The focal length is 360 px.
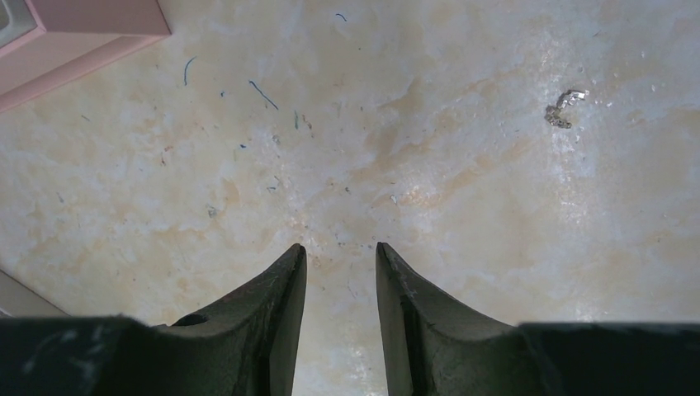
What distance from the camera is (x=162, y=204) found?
10.99 inches

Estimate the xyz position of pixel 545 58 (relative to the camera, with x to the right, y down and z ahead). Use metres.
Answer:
(0.096, -0.070, 0.173)

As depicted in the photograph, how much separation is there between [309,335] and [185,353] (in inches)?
10.45

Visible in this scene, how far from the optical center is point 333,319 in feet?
0.913

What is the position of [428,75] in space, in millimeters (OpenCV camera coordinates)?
(42, -67, 191)

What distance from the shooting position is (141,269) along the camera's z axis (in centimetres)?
31.7

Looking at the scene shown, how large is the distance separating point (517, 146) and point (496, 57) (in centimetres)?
4.8

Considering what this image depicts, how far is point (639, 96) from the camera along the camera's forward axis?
0.555ft

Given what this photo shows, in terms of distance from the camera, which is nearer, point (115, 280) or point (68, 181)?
point (68, 181)

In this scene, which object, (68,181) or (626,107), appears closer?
(626,107)

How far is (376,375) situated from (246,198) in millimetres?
177

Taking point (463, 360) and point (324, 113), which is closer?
point (463, 360)

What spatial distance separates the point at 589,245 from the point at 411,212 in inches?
4.06

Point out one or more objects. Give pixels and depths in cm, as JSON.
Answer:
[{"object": "table", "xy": [413, 165], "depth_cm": 21.3}]

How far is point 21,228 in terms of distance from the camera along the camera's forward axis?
0.340m

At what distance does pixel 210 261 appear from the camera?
289 mm

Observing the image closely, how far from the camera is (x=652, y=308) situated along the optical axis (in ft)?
0.680

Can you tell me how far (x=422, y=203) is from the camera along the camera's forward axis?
0.221m
